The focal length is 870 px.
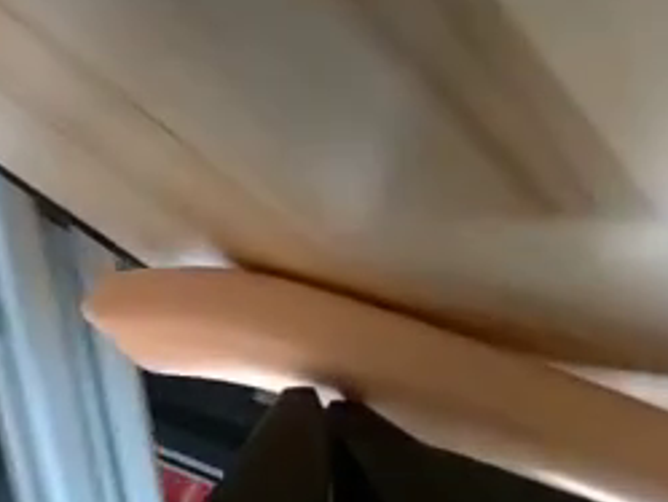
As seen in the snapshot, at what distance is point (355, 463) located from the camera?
8.5 centimetres

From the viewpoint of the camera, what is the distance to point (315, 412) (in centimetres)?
9.7

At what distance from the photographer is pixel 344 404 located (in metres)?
0.102

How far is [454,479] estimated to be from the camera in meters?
0.080
